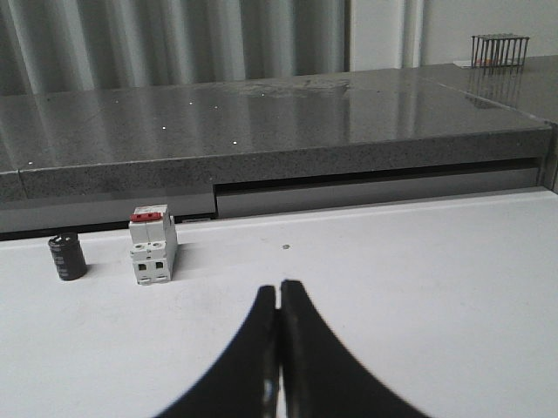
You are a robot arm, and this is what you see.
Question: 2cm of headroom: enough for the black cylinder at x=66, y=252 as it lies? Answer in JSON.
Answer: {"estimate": false}

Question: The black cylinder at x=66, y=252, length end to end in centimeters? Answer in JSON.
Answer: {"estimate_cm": 5.2}

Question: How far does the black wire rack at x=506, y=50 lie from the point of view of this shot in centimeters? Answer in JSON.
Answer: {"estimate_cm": 101.7}

